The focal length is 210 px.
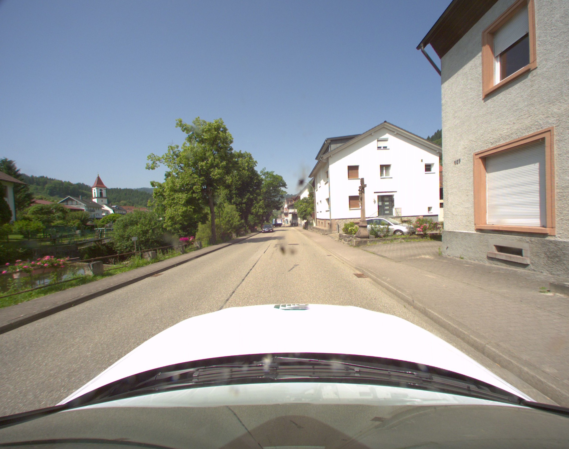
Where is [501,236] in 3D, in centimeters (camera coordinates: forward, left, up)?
(555, -555, -35)

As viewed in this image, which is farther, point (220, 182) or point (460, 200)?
point (220, 182)

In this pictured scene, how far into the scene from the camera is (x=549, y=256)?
15.0ft

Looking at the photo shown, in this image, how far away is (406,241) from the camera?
1176 centimetres

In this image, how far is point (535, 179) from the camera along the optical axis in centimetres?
493

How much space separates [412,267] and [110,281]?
874 centimetres

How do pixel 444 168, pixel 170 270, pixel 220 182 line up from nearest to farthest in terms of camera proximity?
pixel 444 168 → pixel 170 270 → pixel 220 182

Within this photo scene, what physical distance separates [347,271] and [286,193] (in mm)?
55142

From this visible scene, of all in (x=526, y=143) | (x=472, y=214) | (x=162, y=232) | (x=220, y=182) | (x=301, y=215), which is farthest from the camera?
(x=301, y=215)

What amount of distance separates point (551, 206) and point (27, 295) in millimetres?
11911

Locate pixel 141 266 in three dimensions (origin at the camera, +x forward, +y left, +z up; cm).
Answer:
(846, 585, -171)

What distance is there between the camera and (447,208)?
734cm

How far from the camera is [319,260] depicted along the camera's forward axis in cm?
877

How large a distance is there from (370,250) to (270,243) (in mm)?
8438

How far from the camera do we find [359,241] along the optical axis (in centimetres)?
1209

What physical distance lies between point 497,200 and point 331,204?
50.6ft

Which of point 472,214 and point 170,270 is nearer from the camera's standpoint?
point 472,214

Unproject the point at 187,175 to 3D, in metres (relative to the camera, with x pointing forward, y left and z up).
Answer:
(16.01, 7.59, 3.57)

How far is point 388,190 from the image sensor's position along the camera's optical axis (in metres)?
21.1

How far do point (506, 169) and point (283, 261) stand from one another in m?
7.25

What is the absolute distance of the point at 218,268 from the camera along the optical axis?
7741 mm

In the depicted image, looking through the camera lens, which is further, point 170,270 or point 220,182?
point 220,182

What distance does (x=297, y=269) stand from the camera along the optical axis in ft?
23.0
